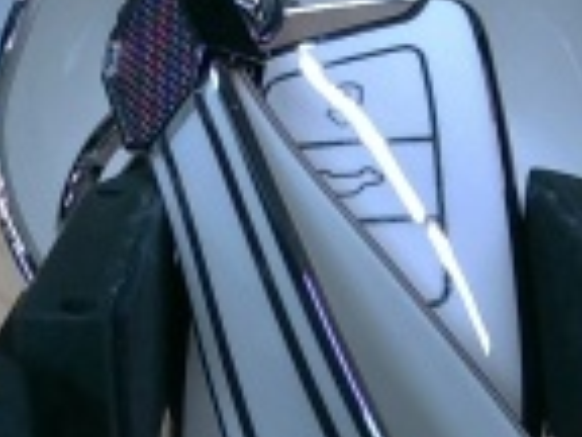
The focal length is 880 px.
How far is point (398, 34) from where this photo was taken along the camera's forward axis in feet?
0.366

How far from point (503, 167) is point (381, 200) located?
15mm

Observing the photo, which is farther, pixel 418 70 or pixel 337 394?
pixel 418 70

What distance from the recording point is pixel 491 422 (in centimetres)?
7.5

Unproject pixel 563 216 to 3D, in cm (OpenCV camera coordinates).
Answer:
(2.9, 0.0, 9.4)

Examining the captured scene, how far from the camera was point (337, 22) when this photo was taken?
116 mm

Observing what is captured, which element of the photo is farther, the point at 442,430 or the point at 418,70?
the point at 418,70

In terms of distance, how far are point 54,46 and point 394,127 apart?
86 millimetres

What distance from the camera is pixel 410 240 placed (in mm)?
102

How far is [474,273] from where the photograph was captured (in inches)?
3.93

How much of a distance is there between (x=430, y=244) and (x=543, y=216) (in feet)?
0.042

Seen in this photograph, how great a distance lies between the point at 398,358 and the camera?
77mm

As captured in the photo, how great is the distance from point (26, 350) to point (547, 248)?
57mm

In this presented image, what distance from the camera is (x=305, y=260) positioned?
80 millimetres

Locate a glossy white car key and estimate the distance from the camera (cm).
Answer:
(373, 394), 7.5 cm

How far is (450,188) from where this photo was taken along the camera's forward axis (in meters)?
0.104

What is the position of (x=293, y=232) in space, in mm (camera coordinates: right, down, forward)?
(0, 1, 82)
